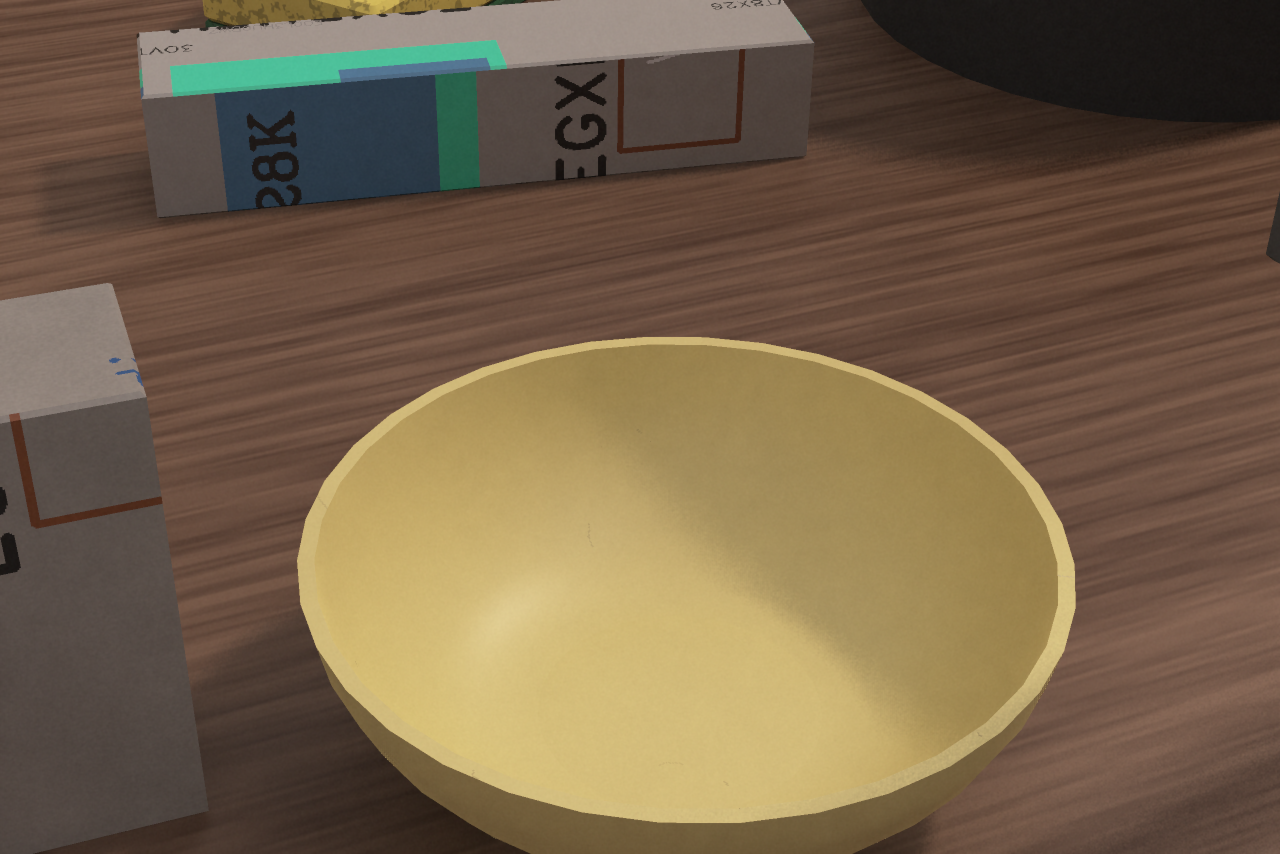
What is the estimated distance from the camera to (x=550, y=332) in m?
0.499

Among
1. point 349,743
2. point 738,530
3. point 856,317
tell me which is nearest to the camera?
point 349,743

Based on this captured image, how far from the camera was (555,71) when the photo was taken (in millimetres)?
545

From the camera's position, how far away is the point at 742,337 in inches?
19.62

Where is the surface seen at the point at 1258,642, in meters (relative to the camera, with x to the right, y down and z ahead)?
(0.126, 0.044, 0.406)

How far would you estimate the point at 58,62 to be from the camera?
0.625 m

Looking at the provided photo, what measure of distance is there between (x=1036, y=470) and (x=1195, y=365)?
6.5cm

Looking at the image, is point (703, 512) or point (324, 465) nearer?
point (703, 512)

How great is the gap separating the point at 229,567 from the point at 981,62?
1.023ft

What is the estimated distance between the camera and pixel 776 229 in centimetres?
54.4

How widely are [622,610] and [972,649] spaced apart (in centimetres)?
7.3

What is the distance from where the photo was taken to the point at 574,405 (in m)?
0.413

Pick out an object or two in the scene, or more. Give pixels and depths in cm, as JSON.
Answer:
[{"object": "box", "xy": [467, 99], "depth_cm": 54.4}]

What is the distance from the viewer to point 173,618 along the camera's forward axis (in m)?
0.335

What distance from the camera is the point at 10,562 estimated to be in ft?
1.041

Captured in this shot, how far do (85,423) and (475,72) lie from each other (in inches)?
9.99

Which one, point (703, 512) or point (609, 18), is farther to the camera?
point (609, 18)

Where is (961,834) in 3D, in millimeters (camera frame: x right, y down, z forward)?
(58, 74, 361)
